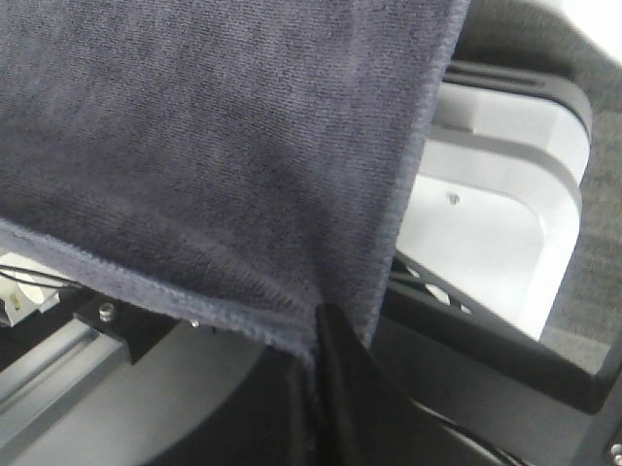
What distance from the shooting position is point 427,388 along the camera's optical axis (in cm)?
30.4

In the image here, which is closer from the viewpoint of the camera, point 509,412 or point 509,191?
point 509,412

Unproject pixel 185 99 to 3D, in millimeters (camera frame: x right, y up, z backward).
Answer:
(-51, 47, -197)

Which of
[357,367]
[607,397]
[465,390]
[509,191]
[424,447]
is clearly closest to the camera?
[424,447]

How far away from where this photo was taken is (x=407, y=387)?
31.4cm

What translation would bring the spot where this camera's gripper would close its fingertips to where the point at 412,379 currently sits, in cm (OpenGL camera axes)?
(6.4, -7.2, -18.8)

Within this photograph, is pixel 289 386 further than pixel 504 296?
No

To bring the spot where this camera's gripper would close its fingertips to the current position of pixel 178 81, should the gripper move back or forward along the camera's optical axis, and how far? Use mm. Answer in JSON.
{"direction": "forward", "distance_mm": 81}

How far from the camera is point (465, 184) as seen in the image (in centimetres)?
41.1

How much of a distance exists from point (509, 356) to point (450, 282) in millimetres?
206

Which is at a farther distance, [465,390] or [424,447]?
[465,390]

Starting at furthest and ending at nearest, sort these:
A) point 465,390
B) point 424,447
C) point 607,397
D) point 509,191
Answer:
point 509,191, point 465,390, point 607,397, point 424,447

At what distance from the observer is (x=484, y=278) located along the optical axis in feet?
1.481

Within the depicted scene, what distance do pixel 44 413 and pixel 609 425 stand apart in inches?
10.85

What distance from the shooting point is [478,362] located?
0.268 meters

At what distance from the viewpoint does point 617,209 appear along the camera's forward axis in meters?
0.888

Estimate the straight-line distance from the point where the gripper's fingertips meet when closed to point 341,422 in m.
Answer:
0.050

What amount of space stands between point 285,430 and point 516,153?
1.246ft

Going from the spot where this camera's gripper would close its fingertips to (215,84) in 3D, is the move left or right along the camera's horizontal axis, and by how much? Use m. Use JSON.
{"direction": "left", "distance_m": 0.039}

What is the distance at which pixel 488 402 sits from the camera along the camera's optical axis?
0.891ft

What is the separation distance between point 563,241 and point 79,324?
378mm

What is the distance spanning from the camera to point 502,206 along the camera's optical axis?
40.6 cm

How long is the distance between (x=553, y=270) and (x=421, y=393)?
19.7 cm

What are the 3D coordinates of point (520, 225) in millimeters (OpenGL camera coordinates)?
(175, -8, -409)

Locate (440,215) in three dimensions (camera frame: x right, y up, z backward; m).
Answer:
(0.116, 0.001, -0.436)

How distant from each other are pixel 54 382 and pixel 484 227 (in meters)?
0.340

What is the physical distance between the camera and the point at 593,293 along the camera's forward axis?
1.011m
